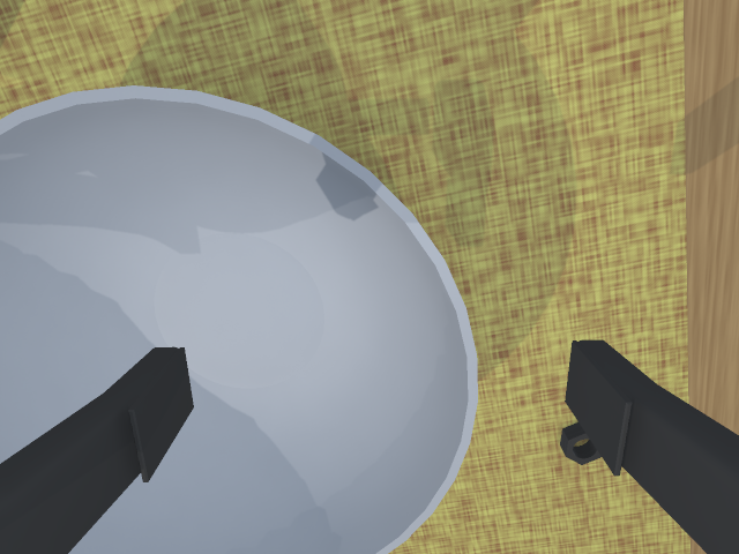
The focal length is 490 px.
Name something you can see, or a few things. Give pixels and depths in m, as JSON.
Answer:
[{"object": "bowl", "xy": [255, 309], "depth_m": 0.208}, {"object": "nut", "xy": [580, 450], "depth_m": 0.229}]

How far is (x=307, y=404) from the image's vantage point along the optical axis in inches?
8.68

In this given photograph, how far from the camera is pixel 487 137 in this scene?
0.184m

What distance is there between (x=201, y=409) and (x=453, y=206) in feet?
0.472

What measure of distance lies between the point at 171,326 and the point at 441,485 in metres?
0.130

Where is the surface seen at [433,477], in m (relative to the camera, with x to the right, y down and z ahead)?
(0.022, 0.069, 0.168)

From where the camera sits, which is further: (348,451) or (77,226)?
(348,451)

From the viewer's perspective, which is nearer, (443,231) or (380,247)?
(380,247)

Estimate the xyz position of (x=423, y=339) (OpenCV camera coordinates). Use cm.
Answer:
(2.0, 2.3, 18.0)

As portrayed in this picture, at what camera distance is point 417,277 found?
0.167 meters

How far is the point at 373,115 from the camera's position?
183mm

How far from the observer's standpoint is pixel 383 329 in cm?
19.7

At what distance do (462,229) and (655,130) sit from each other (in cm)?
7.8

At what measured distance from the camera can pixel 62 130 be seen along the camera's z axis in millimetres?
141

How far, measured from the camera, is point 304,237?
194 millimetres

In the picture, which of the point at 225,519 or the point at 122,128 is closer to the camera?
the point at 122,128

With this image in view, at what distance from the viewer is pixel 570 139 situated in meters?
0.183

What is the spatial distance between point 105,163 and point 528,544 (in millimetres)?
262
